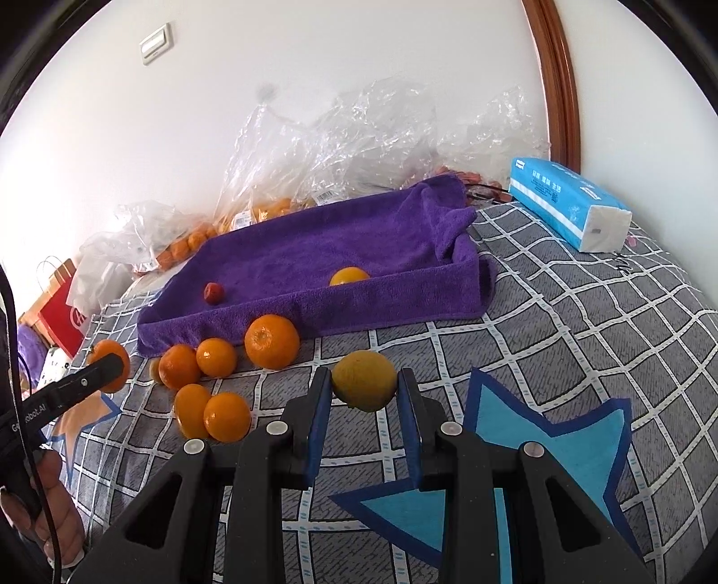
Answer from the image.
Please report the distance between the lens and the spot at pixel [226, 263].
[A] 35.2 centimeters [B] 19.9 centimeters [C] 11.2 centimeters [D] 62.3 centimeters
A
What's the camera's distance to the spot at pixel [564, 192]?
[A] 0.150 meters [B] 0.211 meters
B
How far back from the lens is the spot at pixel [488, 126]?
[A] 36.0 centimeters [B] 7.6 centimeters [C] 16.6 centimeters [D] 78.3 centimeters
A
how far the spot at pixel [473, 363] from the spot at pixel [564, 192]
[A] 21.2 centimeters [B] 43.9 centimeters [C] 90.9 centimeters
A
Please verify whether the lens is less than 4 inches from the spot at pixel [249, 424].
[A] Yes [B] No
B
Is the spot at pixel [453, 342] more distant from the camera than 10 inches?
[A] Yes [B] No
B
